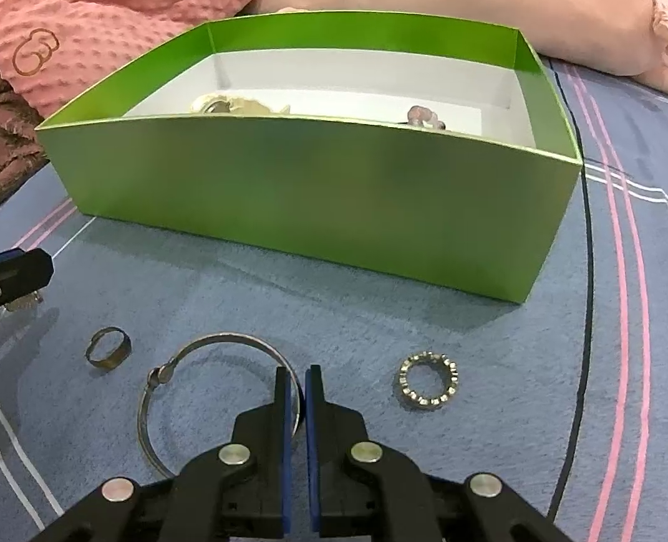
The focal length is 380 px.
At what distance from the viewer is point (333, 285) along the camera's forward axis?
169 mm

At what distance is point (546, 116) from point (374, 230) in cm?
10.0

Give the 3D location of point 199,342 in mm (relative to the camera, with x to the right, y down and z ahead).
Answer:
(-55, 29, 147)

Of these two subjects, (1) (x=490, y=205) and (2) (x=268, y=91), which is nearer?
(1) (x=490, y=205)

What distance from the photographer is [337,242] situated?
16.3 cm

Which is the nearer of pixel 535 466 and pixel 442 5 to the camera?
pixel 535 466

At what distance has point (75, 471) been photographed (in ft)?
0.365

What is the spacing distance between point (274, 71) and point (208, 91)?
68 mm

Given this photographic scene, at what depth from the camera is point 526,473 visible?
0.352 ft

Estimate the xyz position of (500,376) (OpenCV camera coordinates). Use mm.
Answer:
(65, 40, 134)

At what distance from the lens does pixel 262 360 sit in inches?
5.74

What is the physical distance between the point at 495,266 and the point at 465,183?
4.0 centimetres

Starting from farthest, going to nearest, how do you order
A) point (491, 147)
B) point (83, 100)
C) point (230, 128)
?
1. point (83, 100)
2. point (230, 128)
3. point (491, 147)

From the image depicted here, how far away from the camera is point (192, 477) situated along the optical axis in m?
0.066

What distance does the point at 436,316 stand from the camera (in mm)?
154

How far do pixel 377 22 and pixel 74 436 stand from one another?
0.330m

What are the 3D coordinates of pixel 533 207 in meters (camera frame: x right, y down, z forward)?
(0.069, -0.022, 0.118)

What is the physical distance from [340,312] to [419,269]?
38mm

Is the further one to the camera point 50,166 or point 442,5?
point 442,5

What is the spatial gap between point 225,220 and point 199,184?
0.072 feet

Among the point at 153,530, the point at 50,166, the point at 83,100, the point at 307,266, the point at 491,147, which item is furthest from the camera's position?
the point at 50,166

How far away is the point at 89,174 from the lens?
0.609 feet

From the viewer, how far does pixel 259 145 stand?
0.450 ft
